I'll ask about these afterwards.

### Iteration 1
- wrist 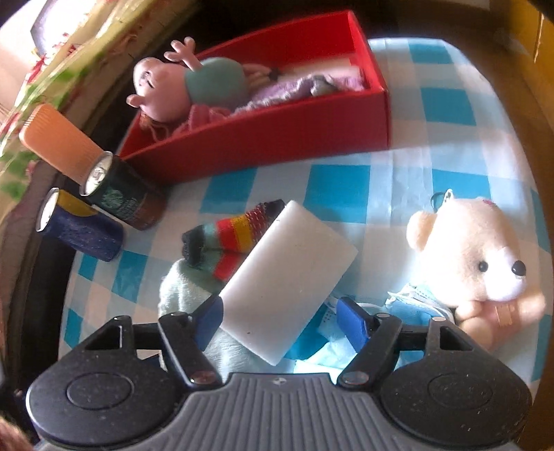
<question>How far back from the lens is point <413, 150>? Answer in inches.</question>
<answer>7.8 in.</answer>
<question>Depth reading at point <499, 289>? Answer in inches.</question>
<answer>3.8 in.</answer>

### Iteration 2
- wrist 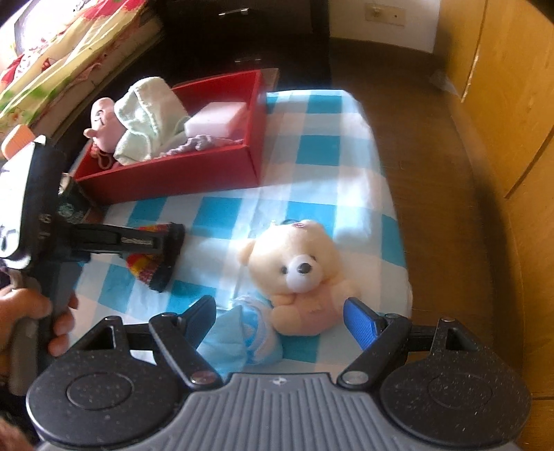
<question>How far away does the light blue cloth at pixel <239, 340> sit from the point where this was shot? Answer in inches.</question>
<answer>7.3 in.</answer>
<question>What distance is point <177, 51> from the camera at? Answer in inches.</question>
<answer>26.6 in.</answer>
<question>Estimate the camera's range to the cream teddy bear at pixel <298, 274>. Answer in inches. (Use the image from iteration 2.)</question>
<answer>7.7 in.</answer>

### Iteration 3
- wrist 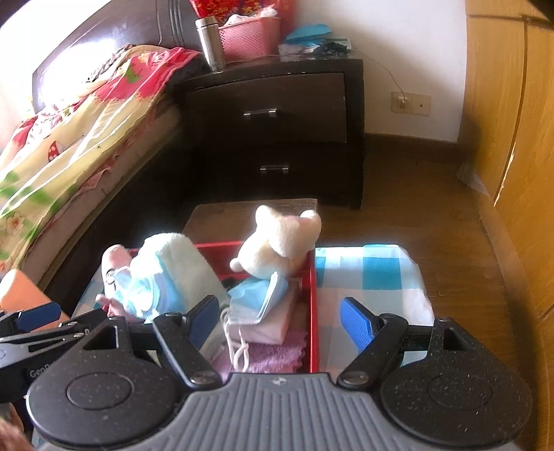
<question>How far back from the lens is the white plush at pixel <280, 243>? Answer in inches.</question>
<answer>10.5 in.</answer>
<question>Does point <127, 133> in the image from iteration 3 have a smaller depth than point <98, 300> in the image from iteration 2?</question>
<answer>No.</answer>
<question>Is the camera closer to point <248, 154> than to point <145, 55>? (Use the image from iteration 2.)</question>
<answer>Yes.</answer>
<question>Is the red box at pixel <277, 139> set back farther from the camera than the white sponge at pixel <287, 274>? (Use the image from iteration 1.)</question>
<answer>Yes.</answer>
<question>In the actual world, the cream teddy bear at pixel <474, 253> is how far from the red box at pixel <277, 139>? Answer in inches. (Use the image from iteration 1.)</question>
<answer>6.8 in.</answer>
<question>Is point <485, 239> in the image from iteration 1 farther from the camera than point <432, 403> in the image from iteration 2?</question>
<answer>Yes.</answer>
